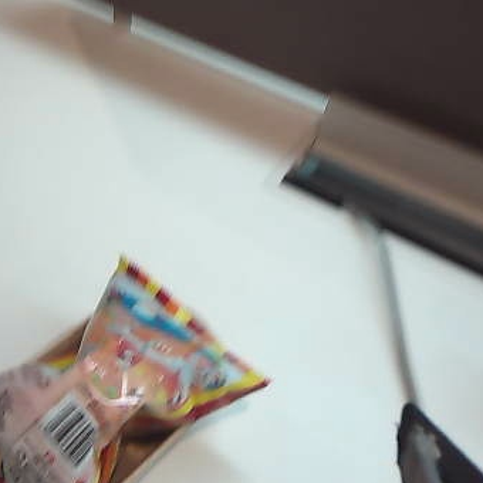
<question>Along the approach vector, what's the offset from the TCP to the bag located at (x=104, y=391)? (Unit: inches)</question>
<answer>7.3 inches.</answer>
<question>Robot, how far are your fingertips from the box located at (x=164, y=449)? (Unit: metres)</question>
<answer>0.392 metres.</answer>
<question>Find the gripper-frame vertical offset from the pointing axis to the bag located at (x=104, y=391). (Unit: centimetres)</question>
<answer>Down 22.0 centimetres.</answer>
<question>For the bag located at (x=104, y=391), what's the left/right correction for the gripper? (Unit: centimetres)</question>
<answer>Left 5.2 centimetres.</answer>
